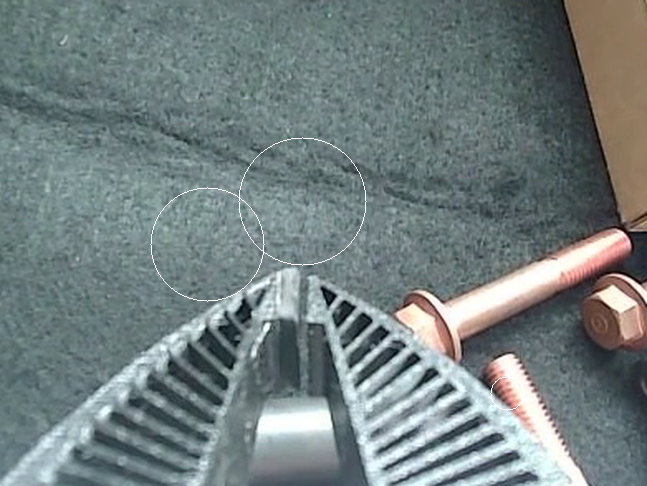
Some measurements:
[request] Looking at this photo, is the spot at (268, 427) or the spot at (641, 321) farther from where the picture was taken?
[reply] The spot at (641, 321)
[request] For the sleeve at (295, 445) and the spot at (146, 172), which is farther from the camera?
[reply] The spot at (146, 172)
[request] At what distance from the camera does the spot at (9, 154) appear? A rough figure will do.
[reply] 17 cm
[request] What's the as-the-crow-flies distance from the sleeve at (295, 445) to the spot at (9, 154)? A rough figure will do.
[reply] 9 cm
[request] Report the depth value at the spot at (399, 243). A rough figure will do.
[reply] 18 cm
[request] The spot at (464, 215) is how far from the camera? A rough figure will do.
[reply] 19 cm
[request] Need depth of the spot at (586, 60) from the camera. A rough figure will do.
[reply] 22 cm
